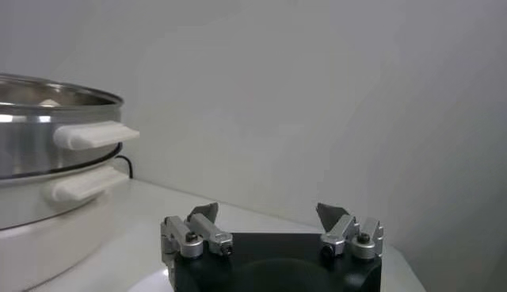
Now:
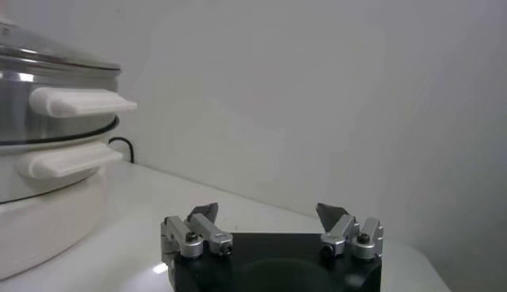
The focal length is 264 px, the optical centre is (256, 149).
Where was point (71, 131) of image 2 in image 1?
[84, 159]
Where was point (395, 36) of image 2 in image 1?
[367, 58]
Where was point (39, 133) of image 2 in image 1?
[56, 163]
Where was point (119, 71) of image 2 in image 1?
[121, 102]
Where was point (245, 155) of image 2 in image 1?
[238, 168]
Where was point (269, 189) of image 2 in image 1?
[261, 198]
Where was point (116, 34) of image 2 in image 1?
[113, 60]
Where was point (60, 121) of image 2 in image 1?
[75, 151]
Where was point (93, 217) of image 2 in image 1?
[101, 232]
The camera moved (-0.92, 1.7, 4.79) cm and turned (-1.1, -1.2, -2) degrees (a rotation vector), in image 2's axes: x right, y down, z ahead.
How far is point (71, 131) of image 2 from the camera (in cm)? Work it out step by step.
Same point in image 1: (84, 159)
Lens distortion: small
With the camera's turn undone = (84, 159) rotated by (1.1, 1.2, 2) degrees = (92, 148)
Shift in x = 92 − 71 = 21 px
Pixels from centre = 92 − 256 = -164 px
Depth = (focal length × move right − pixels from centre × move ahead) ÷ shift = (264 × (-0.92) − (-164) × 4.79) ÷ 21 = (-242.88 − (-785.56)) ÷ 21 = 542.68 ÷ 21 = 25.8 cm
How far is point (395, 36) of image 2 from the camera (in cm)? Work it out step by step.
Same point in image 1: (367, 58)
Lens distortion: small
With the camera's turn undone = (367, 58) rotated by (1.1, 1.2, 2) degrees = (378, 56)
Shift in y = 56 − 36 = 20 px
Pixels from centre = 56 − 149 = -93 px
Depth = (focal length × move down − pixels from centre × move ahead) ÷ shift = (264 × 1.7 − (-93) × 4.79) ÷ 20 = (448.8 − (-445.47)) ÷ 20 = 894.27 ÷ 20 = 44.7 cm
